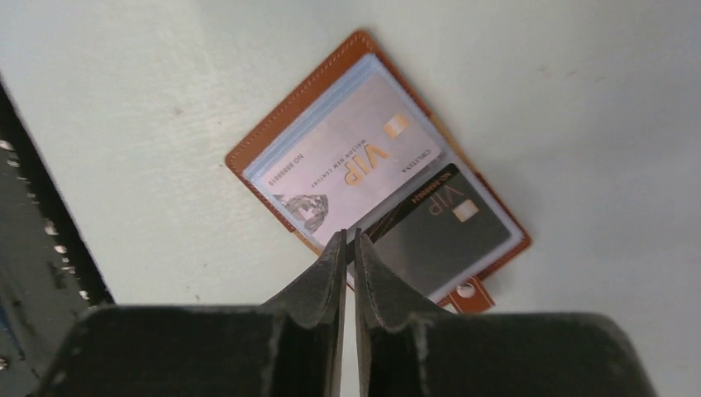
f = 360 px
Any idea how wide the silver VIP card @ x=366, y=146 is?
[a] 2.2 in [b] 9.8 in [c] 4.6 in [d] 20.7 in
a
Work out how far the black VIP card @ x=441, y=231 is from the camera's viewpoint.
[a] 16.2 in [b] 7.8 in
b
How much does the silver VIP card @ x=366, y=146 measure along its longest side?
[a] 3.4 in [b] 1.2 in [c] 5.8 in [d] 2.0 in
a
